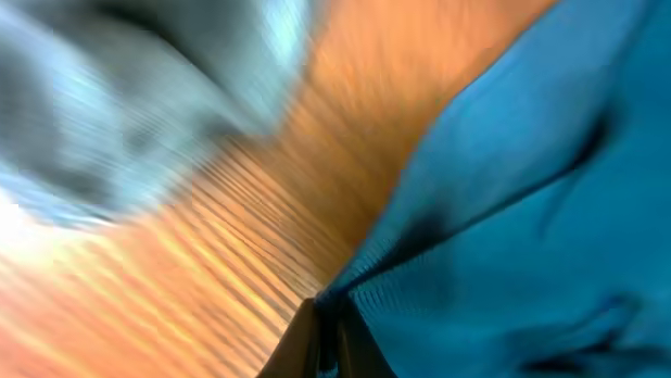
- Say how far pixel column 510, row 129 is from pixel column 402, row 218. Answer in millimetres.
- About 47 mm.
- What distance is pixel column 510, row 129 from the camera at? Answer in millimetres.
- Estimated at 119 mm.
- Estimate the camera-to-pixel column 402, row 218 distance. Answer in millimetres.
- 124 mm.
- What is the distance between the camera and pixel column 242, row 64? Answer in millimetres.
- 103 mm from the camera.
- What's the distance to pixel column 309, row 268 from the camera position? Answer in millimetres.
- 128 mm.
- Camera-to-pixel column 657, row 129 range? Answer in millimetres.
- Approximately 123 mm.
